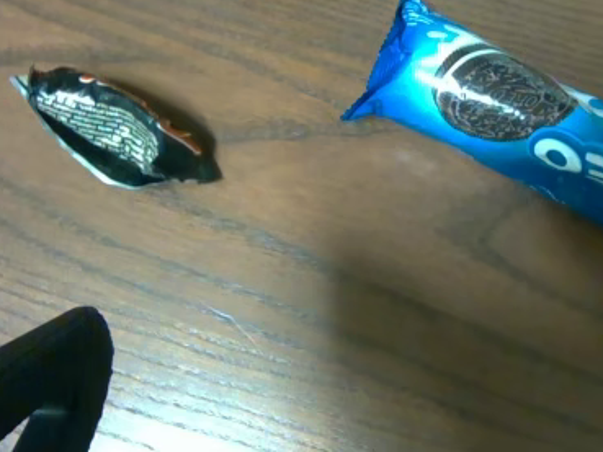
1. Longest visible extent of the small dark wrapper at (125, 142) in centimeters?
8.1
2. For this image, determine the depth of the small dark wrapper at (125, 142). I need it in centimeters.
19.0
